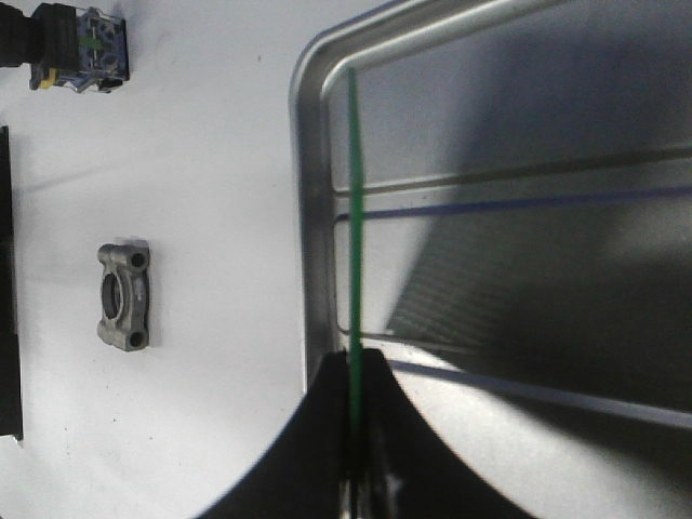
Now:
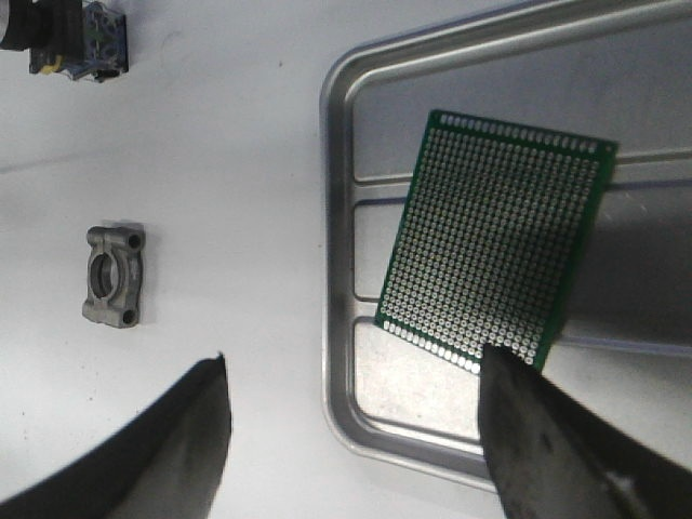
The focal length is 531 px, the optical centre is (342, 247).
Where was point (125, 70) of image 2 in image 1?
[127, 78]
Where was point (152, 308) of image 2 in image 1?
[159, 330]
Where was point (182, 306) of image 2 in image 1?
[182, 330]
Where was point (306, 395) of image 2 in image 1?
hidden
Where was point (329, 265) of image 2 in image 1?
[306, 293]
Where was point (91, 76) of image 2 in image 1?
[95, 87]
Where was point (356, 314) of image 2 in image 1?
[339, 348]
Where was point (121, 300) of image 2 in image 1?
[128, 321]
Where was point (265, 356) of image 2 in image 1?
[256, 391]
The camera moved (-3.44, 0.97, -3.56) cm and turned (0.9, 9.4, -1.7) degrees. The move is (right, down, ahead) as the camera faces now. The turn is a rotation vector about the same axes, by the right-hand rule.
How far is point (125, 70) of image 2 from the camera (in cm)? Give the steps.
Match in image 1: (127, 78)
Lens distortion: small
Corrected for the turn = (127, 78) rotated by (-0.9, -9.4, 1.7) degrees = (24, 65)
Shift in x = 24 - 125 = -101 px
Pixels from centre = 24 - 342 = -318 px
Depth = (focal length * move right - pixels from centre * move ahead) / shift = (531 * (-3.44) - (-318) * (-3.56)) / (-101) = (-1826.64 - 1132.08) / (-101) = -2958.72 / (-101) = 29.3 cm
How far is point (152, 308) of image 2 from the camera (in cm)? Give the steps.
Match in image 1: (159, 330)
Lens distortion: small
Corrected for the turn = (159, 330) rotated by (-0.9, -9.4, 1.7) degrees = (51, 338)
Shift in x = 51 - 152 = -101 px
Pixels from centre = 51 - 342 = -291 px
Depth = (focal length * move right - pixels from centre * move ahead) / shift = (531 * (-3.44) - (-291) * (-3.56)) / (-101) = (-1826.64 - 1035.96) / (-101) = -2862.6 / (-101) = 28.3 cm
